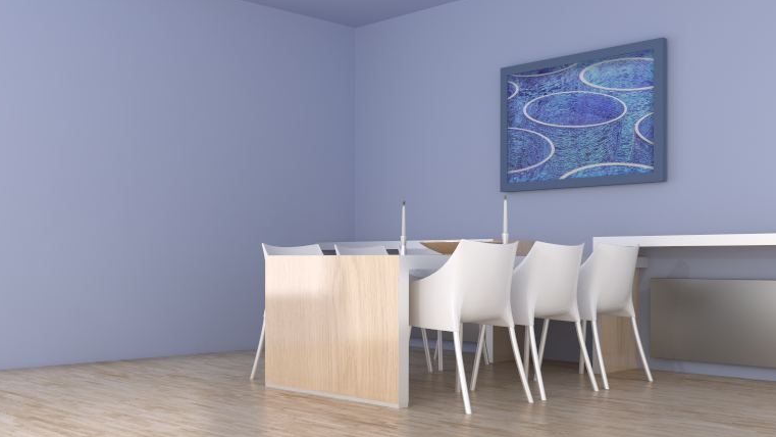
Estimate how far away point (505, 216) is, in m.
4.952
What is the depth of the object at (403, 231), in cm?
553.3
